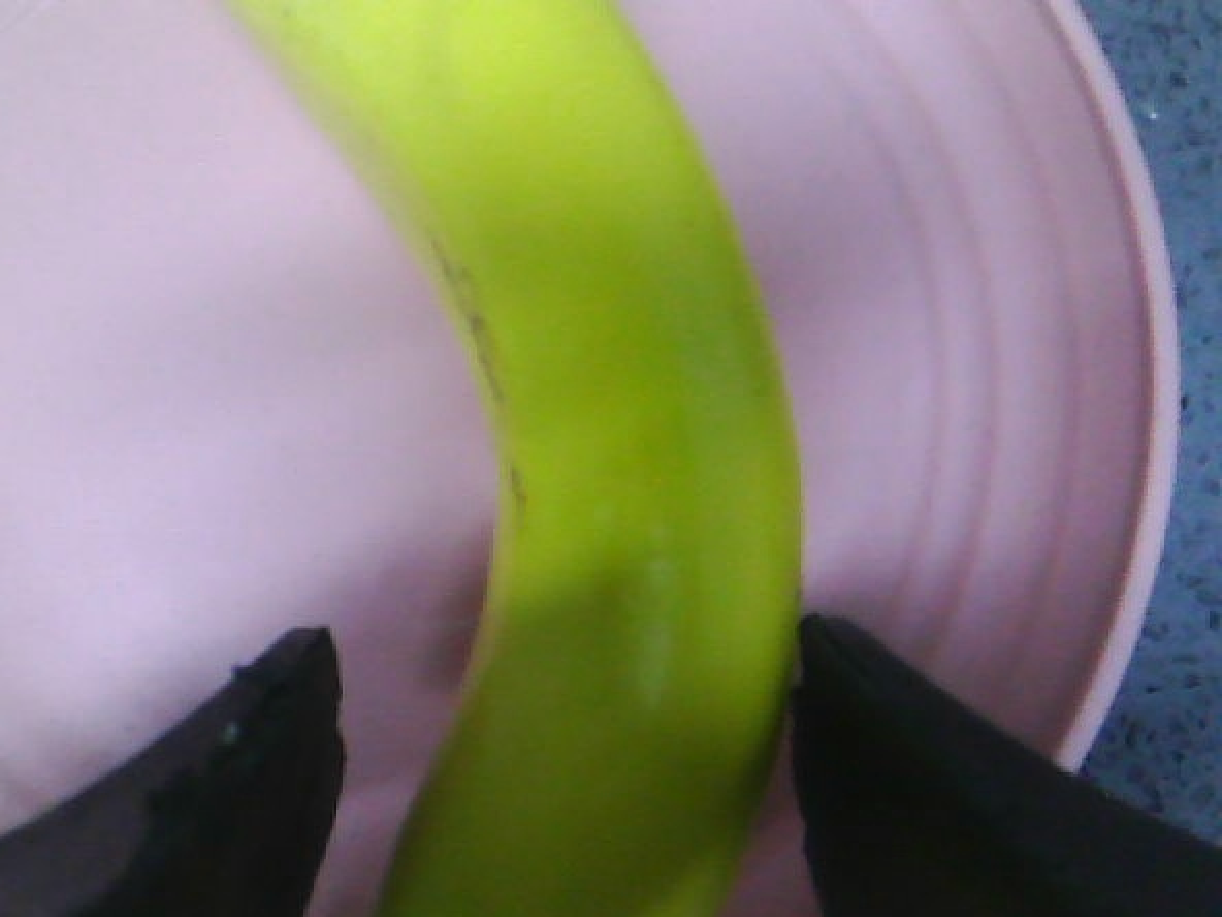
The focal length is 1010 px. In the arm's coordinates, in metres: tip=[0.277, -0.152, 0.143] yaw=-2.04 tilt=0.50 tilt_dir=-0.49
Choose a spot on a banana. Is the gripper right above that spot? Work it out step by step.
Banana: pixel (576, 827)
Spot straight below the gripper: (559, 744)
Offset right in the picture ≈ 0.001 m
Offset up in the picture ≈ -0.007 m
Picture right, in the arm's axes = (cos(yaw), sin(yaw)) = (cos(-2.04), sin(-2.04)) = (-0.452, -0.892)
Picture up, in the arm's axes = (-sin(yaw), cos(yaw)) = (0.892, -0.452)
Move = offset right × picture right + offset up × picture up = 0.001 × (-0.452, -0.892) + (-0.007) × (0.892, -0.452) = (-0.007, 0.002) m
Goal = tip + move = (0.277, -0.152) + (-0.007, 0.002) = (0.270, -0.150) m
Distance to move = √((-0.007)² + 0.002²) = 0.007 m
Lined up (within 0.02 m)? 0.007 < 0.02, so yes
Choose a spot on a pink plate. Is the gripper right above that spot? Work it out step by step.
Pink plate: pixel (193, 428)
Spot straight below the gripper: (559, 744)
Offset right in the picture ≈ -0.052 m
Offset up in the picture ≈ 0.039 m
Picture right, in the arm's axes = (cos(yaw), sin(yaw)) = (cos(-2.04), sin(-2.04)) = (-0.452, -0.892)
Picture up, in the arm's axes = (-sin(yaw), cos(yaw)) = (0.892, -0.452)
Move = offset right × picture right + offset up × picture up = -0.052 × (-0.452, -0.892) + 0.039 × (0.892, -0.452) = (0.058, 0.029) m
Goal = tip + move = (0.277, -0.152) + (0.058, 0.029) = (0.335, -0.123) m
Distance to move = √(0.058² + 0.029²) = 0.065 m
Lined up (within 0.02 m)? 0.065 ≥ 0.02, so no
